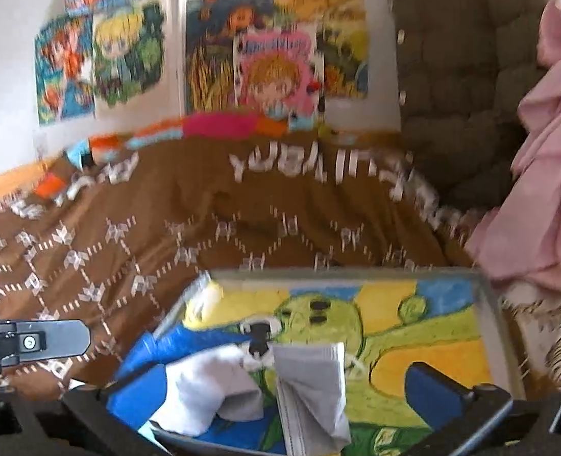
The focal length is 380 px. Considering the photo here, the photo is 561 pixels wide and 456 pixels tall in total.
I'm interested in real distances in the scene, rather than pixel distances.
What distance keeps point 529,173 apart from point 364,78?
743 mm

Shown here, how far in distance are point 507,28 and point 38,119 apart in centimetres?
137.8

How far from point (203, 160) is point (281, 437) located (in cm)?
50.3

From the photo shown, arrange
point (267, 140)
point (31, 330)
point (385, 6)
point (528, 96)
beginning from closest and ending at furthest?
point (31, 330), point (528, 96), point (267, 140), point (385, 6)

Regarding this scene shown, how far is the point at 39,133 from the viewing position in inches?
44.25

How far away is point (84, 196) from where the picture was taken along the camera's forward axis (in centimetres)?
62.6

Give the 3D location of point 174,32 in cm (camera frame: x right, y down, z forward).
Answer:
(-31.6, -59.7, 100.7)

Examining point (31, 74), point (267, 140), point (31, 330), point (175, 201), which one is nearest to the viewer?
point (31, 330)

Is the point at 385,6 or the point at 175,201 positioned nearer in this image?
the point at 175,201

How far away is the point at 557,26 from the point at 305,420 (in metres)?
0.574

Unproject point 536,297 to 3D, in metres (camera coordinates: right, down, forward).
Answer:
(0.276, 0.067, 0.335)

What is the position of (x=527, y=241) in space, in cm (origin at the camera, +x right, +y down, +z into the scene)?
(27.8, 0.7, 36.2)

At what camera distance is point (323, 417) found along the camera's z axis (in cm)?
25.9

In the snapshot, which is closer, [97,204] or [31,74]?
[97,204]

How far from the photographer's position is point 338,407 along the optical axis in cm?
24.9

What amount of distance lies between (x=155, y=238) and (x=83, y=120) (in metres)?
0.808

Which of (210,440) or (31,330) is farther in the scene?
(210,440)

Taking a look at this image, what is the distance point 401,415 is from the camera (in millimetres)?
278

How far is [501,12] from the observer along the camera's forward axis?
492 millimetres

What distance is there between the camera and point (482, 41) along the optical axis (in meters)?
0.552

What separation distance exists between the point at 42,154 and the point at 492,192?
1353 millimetres

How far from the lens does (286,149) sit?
25.44 inches

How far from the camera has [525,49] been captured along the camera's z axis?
453 millimetres
